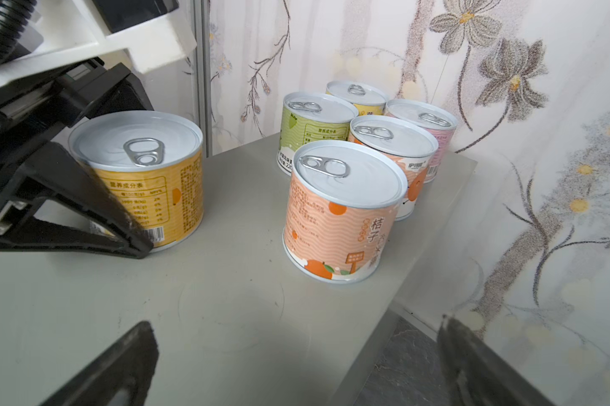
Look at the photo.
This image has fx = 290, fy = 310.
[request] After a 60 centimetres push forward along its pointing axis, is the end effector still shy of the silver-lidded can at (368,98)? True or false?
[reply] False.
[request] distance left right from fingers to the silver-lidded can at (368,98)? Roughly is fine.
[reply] Right: 9 centimetres.
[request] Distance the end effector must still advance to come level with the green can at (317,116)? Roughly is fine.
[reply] 20 centimetres.
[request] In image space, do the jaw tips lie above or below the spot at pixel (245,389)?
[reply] Above.
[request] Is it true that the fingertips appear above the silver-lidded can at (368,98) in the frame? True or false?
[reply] False.
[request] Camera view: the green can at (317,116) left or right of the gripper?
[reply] Right.
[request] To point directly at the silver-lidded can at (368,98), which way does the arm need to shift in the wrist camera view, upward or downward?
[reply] Up.
